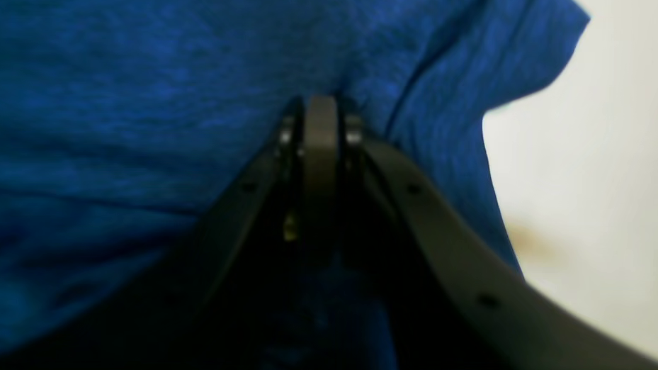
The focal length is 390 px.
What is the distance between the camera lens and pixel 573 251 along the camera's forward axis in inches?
6.06

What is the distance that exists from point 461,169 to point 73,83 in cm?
12.7

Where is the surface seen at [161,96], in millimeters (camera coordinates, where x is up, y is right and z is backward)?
(28, -54, -122)

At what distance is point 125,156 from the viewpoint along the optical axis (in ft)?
0.396

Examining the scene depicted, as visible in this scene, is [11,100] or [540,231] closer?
[11,100]

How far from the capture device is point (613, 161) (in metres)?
0.147

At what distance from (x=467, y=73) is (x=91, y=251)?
0.431 ft

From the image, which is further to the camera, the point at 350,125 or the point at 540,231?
the point at 540,231

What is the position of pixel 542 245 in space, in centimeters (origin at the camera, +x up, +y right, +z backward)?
(-2.3, 8.3, -15.2)

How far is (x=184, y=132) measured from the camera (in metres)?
0.119

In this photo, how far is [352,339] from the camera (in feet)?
0.417

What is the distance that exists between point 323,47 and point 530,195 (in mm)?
95

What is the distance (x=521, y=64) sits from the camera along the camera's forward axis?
0.123 meters

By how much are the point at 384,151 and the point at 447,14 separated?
0.054m

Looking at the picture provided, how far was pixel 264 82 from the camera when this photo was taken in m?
0.119

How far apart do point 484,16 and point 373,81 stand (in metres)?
0.040

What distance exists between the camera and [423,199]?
0.082m

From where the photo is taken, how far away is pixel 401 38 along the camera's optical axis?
0.117 meters

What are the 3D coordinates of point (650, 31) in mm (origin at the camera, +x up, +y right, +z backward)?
(56, 118, -137)
